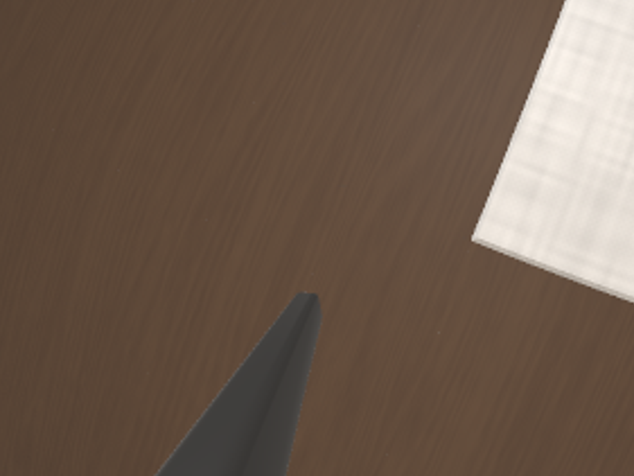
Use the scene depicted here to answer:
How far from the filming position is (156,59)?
1180mm

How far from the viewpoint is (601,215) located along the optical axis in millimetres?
208

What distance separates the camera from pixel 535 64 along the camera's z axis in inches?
36.09

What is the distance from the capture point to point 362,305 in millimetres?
1007
